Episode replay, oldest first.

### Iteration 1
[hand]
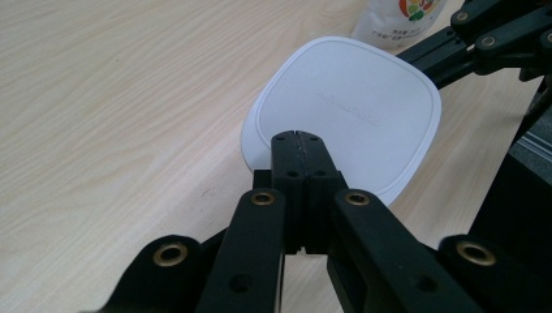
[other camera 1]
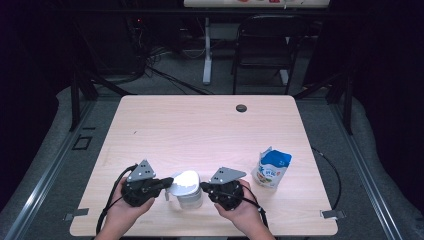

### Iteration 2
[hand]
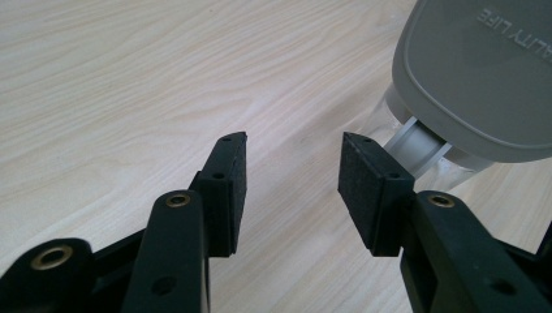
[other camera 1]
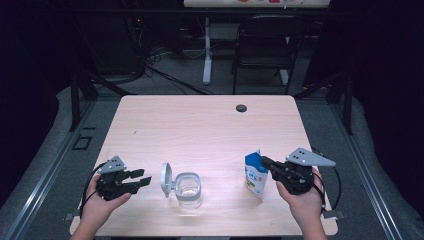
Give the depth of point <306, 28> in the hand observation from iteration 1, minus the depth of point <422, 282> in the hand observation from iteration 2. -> 28.2 cm
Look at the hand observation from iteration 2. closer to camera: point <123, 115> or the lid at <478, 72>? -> The lid at <478, 72>
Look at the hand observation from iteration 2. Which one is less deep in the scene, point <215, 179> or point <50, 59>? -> Point <215, 179>
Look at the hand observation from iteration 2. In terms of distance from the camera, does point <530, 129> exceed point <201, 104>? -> No
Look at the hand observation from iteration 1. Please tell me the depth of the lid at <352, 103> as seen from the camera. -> Approximately 12.1 cm
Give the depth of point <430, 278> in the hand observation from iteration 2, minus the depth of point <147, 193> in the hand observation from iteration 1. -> -15.5 cm
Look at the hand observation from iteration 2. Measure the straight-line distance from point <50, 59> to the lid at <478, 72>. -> Approximately 30.3 cm
